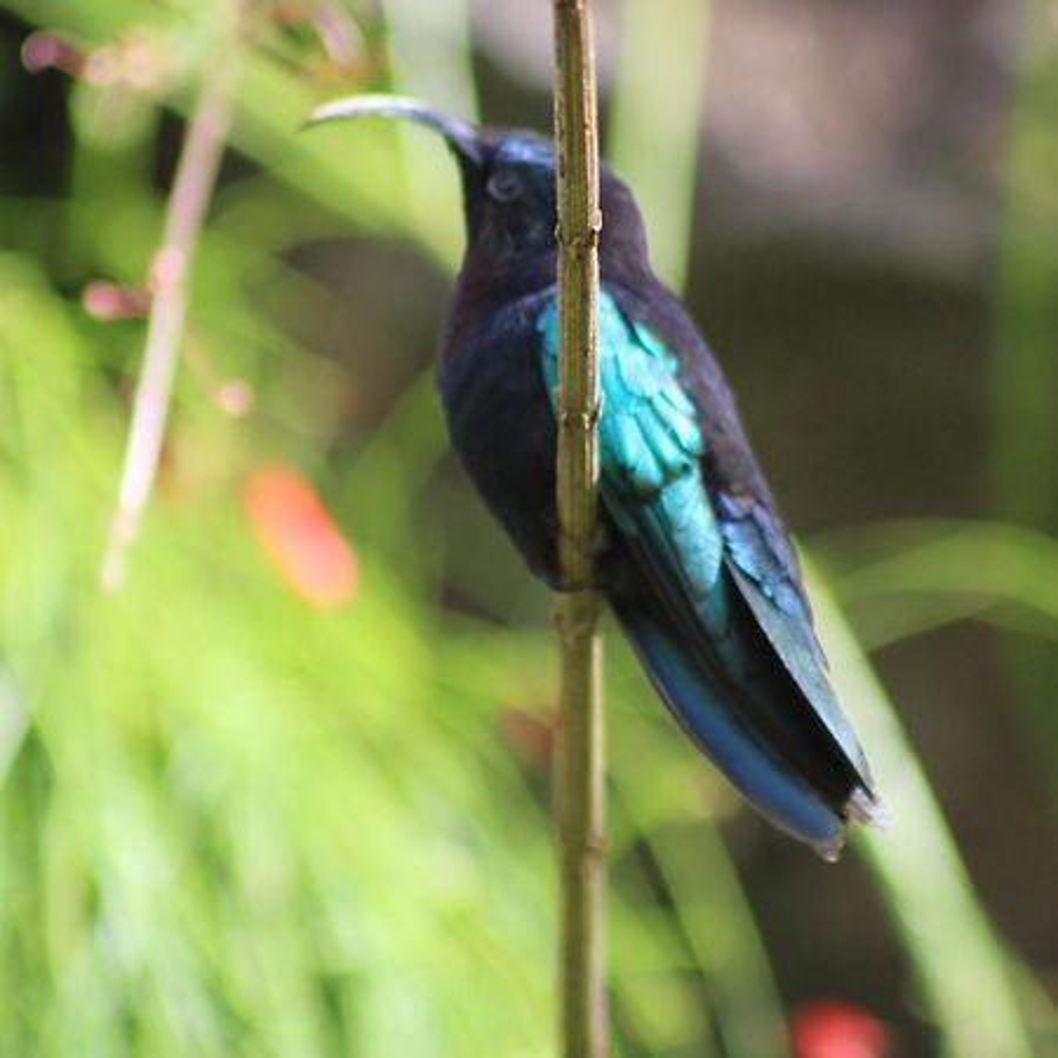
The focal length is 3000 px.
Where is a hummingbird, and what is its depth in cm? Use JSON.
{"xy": [650, 478], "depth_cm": 36.5}
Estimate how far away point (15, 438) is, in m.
0.500
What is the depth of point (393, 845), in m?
0.474
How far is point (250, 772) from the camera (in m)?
0.467
